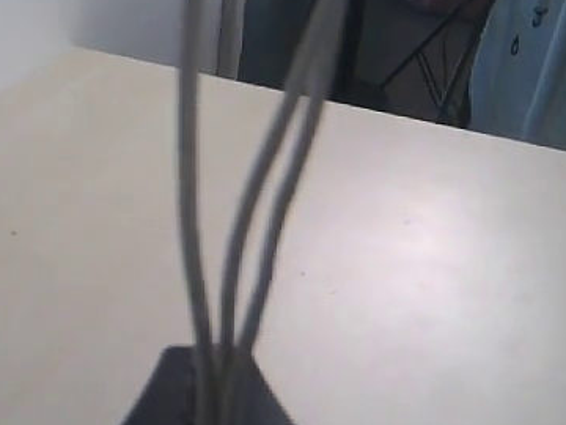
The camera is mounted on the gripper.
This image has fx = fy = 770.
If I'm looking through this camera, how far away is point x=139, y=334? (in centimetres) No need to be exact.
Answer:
48 centimetres
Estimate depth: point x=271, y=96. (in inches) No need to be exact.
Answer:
32 inches
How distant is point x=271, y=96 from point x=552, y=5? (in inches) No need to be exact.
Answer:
53 inches
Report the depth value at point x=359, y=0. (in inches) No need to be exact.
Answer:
97 inches
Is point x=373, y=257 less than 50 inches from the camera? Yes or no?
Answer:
yes
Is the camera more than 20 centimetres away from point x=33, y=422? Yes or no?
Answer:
yes
